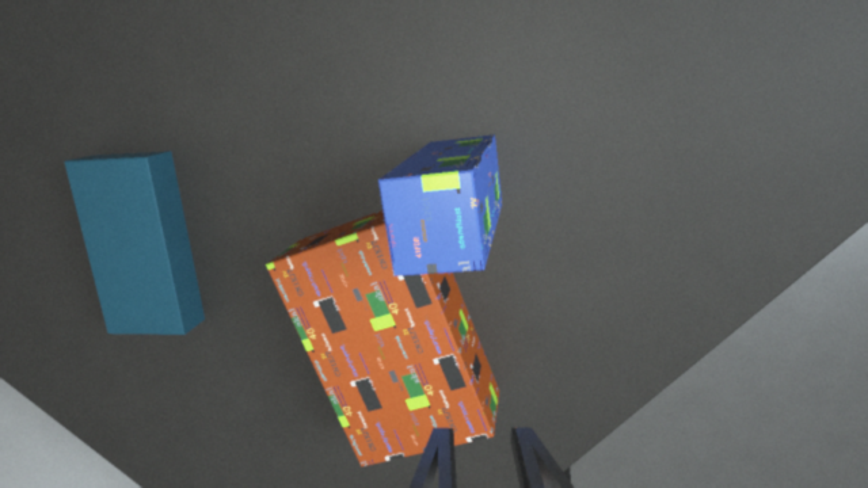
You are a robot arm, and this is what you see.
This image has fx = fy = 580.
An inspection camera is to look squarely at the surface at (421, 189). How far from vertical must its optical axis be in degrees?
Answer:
0
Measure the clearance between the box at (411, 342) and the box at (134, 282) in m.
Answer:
0.078
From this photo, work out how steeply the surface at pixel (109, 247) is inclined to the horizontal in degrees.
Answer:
0
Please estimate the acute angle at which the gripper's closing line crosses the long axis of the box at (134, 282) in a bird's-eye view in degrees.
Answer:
86
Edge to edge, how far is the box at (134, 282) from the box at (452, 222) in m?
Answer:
0.167
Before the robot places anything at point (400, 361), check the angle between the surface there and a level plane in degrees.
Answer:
0
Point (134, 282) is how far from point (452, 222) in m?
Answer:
0.247
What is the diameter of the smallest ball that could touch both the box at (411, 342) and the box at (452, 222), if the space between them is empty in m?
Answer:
0.007
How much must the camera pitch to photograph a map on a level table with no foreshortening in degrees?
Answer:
20
